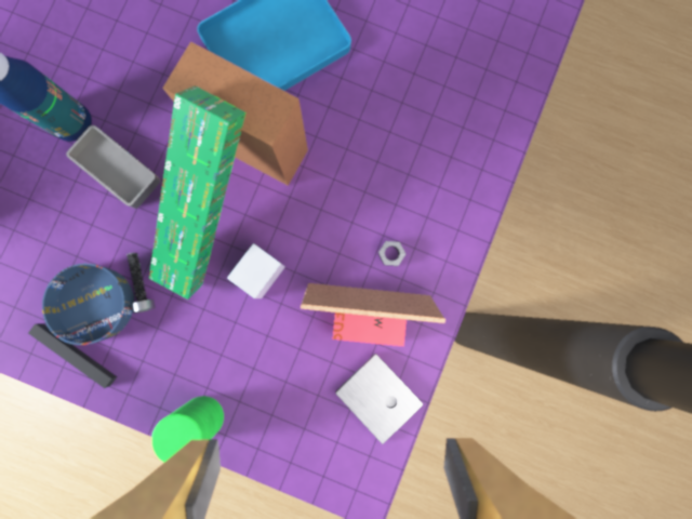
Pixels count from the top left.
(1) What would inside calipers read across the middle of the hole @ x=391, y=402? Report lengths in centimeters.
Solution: 1.4
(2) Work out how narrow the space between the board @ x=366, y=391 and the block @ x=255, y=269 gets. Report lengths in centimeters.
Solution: 12.9
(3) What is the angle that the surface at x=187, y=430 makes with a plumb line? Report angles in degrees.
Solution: 90
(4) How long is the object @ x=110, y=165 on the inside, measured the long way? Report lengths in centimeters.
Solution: 8.8
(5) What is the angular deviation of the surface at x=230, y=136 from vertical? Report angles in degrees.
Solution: 1
